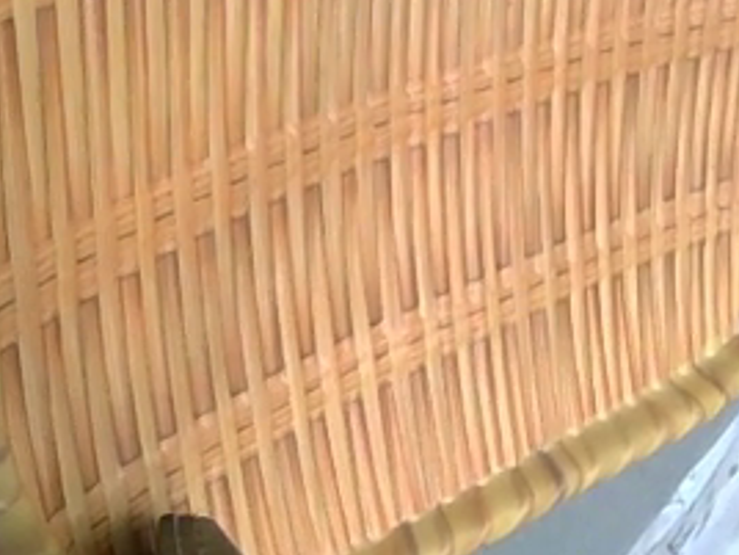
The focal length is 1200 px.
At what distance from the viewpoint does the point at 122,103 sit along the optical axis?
129 mm

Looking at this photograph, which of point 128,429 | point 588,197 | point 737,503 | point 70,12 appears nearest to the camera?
point 70,12

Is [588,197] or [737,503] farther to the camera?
[737,503]

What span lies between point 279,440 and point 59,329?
1.71 inches

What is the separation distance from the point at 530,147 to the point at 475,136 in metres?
0.012

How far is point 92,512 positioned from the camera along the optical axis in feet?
0.466

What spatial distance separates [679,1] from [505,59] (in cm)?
3.6

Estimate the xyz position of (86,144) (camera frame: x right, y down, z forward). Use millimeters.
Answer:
(-31, -14, 127)

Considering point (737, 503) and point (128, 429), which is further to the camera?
point (737, 503)

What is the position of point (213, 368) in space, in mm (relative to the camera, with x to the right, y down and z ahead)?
(-20, 12, 152)

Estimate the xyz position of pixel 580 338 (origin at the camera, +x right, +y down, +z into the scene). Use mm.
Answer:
(33, 10, 205)

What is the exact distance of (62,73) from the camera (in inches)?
4.80

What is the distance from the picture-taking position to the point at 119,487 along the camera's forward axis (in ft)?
0.474

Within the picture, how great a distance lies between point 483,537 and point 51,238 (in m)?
0.099

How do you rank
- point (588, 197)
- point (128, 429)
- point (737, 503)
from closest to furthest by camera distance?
point (128, 429) → point (588, 197) → point (737, 503)

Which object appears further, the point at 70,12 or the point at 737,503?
the point at 737,503

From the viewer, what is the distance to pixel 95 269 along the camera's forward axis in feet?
0.436

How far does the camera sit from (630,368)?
21.6 cm

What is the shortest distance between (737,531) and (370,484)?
209mm

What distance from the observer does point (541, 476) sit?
0.672ft

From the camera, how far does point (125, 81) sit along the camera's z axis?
0.422ft

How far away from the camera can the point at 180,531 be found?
132mm

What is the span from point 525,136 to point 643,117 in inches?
1.01
